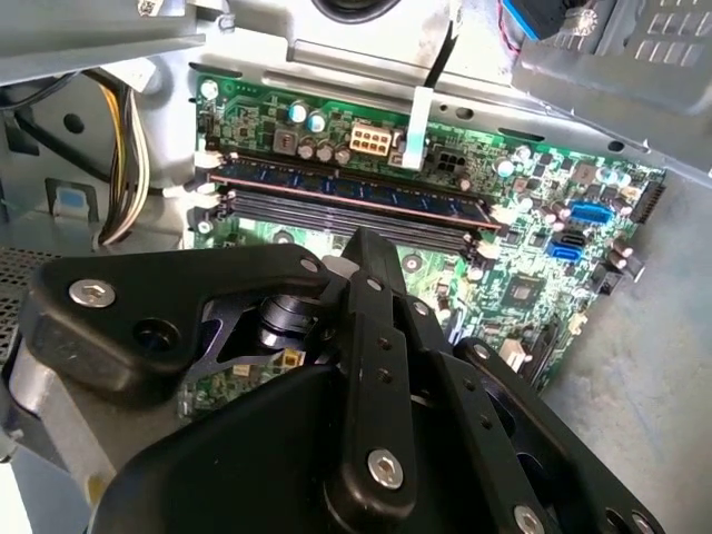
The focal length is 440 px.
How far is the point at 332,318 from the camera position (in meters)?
0.11

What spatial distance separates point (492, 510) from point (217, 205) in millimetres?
194

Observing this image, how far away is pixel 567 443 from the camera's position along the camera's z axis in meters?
0.09

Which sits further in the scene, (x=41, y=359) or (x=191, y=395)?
(x=191, y=395)

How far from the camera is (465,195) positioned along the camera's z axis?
23.2 centimetres

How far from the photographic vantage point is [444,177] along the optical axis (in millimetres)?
229

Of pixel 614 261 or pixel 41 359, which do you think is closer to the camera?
pixel 41 359

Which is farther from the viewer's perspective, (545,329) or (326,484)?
(545,329)

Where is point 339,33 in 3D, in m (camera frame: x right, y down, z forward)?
(-0.007, -0.111, 0.209)

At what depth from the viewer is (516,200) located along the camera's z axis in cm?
23.6

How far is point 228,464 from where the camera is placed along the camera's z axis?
2.37 inches

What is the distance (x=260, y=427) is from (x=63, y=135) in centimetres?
22.9

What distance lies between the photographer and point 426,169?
0.23m

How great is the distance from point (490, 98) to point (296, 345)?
175 mm

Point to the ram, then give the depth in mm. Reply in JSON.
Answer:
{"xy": [350, 193], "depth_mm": 205}

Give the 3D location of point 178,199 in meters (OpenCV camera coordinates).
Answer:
(-0.098, -0.037, 0.244)

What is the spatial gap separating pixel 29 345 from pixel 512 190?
0.22 meters

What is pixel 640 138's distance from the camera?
122 mm
